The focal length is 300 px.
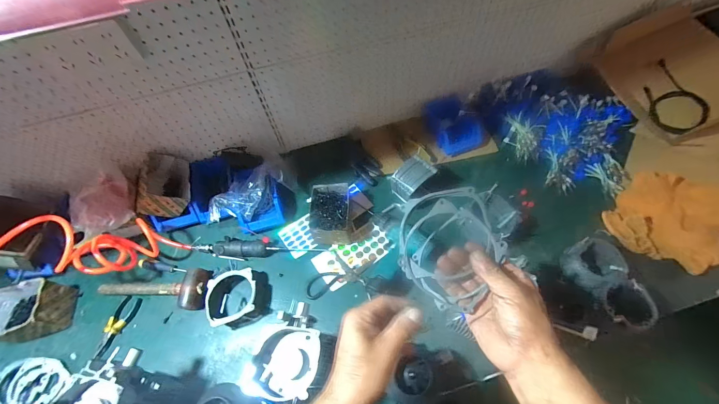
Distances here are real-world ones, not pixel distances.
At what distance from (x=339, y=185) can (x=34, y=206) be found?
90.0 cm

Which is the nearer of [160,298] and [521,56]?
[160,298]

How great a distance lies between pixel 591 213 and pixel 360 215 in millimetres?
619

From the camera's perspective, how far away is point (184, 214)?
0.86m

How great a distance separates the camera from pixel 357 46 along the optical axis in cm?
75.9

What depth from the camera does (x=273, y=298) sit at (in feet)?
2.51

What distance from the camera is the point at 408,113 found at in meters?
0.99

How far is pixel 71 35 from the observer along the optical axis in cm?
56.0

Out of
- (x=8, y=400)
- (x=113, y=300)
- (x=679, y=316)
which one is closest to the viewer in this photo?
(x=8, y=400)

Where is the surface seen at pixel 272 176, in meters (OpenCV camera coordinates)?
(-0.240, -0.069, 0.840)

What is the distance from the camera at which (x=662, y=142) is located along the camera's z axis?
85.0 cm

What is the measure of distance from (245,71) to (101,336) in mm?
721

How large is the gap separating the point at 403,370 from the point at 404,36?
0.77 meters

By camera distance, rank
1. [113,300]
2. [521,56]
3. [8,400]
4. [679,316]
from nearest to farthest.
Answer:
1. [8,400]
2. [113,300]
3. [521,56]
4. [679,316]

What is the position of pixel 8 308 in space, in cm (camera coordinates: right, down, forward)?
(-84.3, 25.7, 72.9)

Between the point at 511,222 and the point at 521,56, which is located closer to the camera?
the point at 511,222

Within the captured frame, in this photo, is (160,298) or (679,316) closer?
(160,298)

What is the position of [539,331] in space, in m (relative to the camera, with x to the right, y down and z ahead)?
(0.178, 0.129, 0.300)

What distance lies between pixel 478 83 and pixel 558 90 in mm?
249

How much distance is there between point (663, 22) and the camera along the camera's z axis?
0.88 m

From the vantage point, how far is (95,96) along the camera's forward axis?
0.69 meters

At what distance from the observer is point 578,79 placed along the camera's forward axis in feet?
3.06

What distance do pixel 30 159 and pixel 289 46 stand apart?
2.275 ft
